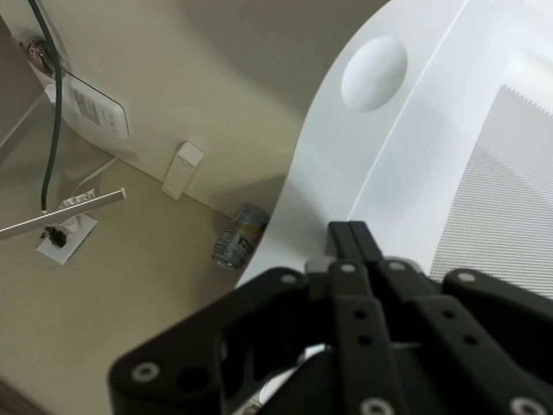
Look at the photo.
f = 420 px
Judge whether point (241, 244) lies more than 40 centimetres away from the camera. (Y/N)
Y
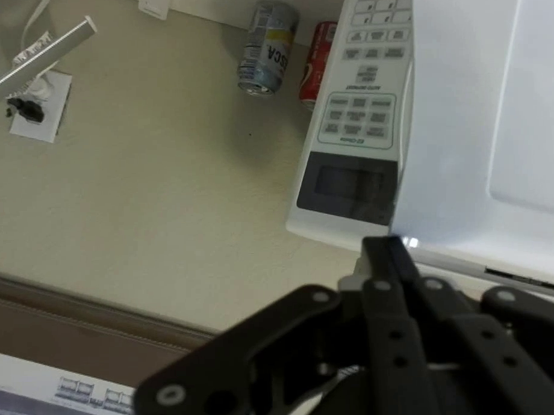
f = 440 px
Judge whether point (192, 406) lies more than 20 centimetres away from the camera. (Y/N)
N
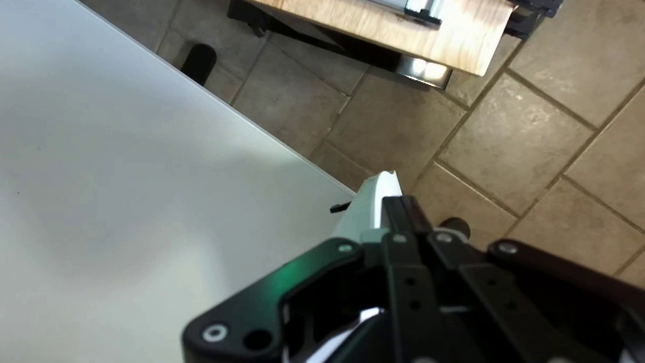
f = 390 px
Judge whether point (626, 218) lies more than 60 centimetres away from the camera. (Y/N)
Y
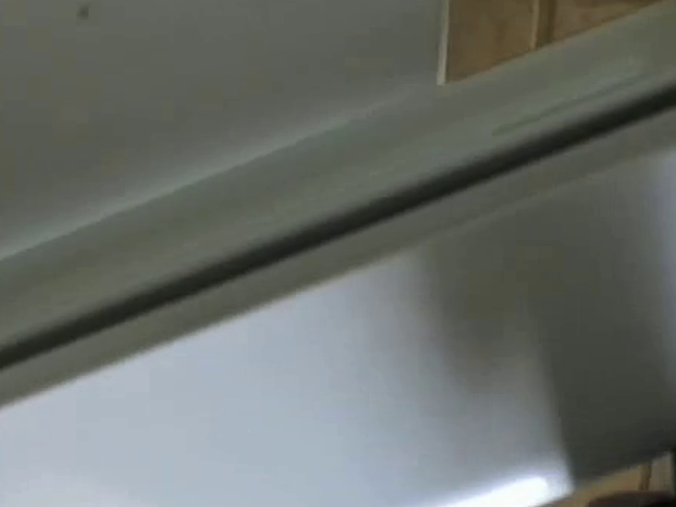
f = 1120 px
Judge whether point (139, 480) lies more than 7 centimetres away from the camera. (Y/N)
Y
